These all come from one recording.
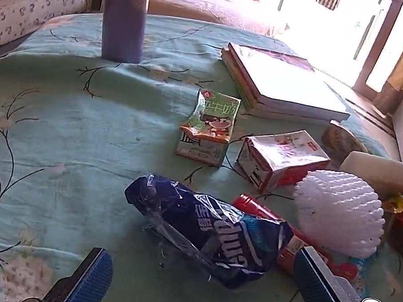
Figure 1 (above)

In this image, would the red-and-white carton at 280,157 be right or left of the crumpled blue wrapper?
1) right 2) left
1
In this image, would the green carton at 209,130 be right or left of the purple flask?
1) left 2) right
2
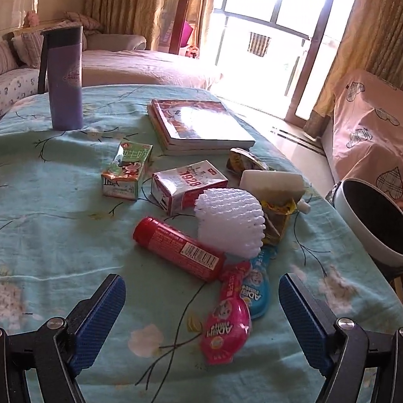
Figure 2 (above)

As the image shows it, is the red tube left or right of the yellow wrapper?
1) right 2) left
2
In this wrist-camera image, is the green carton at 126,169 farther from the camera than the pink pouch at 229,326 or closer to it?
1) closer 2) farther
2
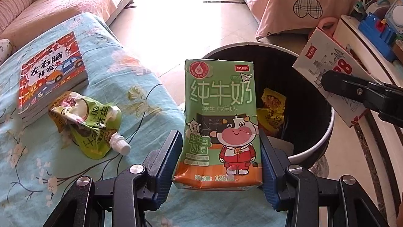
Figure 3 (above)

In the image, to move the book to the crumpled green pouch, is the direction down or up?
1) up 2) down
2
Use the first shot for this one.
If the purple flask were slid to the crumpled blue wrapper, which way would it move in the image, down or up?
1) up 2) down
2
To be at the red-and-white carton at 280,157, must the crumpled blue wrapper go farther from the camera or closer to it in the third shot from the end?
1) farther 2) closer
1
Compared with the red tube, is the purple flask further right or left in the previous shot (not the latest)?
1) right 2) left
2
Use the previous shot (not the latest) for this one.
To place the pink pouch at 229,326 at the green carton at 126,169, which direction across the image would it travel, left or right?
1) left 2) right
1
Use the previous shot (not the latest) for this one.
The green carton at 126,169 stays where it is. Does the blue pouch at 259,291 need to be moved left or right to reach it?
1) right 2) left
2
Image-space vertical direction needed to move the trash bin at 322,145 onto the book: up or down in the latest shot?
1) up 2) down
1
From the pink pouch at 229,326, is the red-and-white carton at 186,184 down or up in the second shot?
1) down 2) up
2
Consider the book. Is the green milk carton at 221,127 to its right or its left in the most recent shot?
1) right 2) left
1
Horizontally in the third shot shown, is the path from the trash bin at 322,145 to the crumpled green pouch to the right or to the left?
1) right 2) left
2
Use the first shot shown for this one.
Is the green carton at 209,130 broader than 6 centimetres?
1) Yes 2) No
2
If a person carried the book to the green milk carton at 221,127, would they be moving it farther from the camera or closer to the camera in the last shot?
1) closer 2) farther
1
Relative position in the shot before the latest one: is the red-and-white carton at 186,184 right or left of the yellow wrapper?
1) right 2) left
2
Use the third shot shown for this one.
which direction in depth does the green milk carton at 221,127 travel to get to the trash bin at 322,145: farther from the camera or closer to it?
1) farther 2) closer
1
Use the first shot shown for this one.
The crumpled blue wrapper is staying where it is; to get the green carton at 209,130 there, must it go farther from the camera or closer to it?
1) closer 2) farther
1
